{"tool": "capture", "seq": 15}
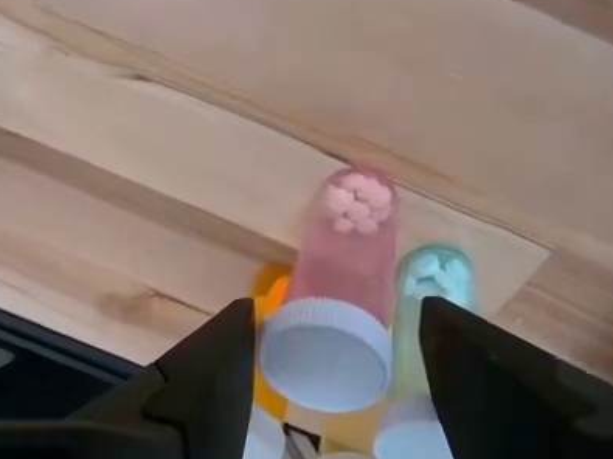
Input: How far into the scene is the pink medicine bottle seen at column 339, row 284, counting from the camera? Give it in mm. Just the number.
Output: 115
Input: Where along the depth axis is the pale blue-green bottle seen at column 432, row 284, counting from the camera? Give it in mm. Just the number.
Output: 150
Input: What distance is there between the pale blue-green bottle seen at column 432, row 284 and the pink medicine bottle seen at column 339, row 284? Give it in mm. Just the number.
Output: 46
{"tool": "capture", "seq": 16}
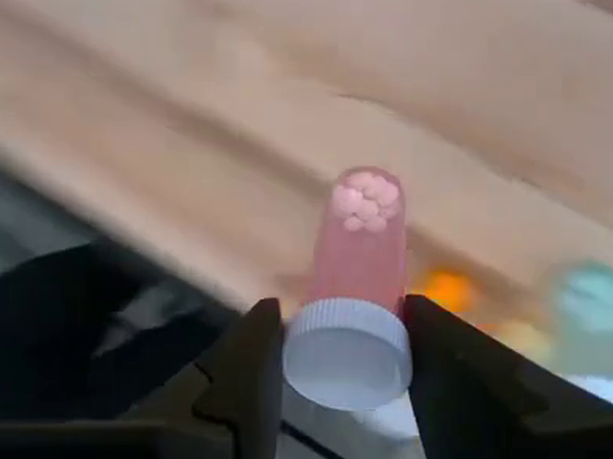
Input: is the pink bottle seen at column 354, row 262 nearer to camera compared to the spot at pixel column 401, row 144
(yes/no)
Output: Yes.
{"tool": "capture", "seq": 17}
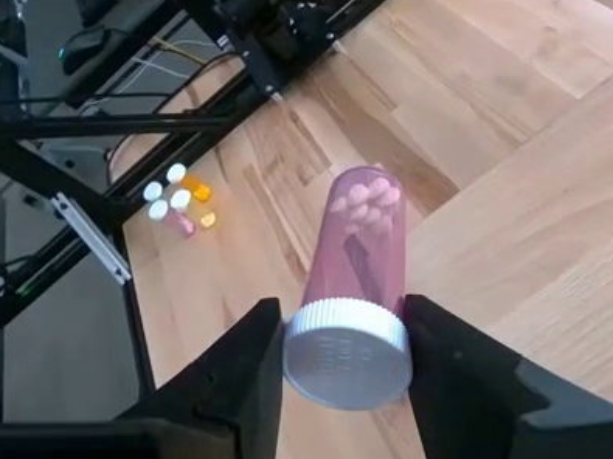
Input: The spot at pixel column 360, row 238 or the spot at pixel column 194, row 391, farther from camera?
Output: spot at pixel column 360, row 238
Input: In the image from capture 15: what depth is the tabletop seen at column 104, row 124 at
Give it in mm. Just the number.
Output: 151
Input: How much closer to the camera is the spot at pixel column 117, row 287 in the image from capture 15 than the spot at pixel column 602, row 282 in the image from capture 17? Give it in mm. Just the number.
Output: 60
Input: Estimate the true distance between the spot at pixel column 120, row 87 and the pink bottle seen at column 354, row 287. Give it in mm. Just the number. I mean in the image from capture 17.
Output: 980
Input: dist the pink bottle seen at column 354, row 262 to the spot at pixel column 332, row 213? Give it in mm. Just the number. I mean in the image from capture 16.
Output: 24
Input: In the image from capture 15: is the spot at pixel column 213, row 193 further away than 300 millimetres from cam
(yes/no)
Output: No.
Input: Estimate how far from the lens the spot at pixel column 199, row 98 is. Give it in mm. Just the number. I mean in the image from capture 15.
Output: 140
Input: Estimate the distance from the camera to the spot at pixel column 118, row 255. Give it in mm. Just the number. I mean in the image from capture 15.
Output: 183
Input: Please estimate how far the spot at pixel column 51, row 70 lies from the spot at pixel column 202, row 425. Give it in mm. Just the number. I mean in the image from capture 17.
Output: 1133
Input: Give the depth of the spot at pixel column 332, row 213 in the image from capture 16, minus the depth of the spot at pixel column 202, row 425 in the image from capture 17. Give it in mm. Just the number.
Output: 79
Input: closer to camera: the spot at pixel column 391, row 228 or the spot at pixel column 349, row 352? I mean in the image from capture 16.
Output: spot at pixel column 349, row 352
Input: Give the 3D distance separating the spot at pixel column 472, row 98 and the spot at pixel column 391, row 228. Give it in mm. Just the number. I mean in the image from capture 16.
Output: 61
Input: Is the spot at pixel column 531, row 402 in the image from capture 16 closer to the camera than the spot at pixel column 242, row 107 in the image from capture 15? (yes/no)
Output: Yes.
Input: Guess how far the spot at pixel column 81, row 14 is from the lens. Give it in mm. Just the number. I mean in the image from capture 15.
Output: 133
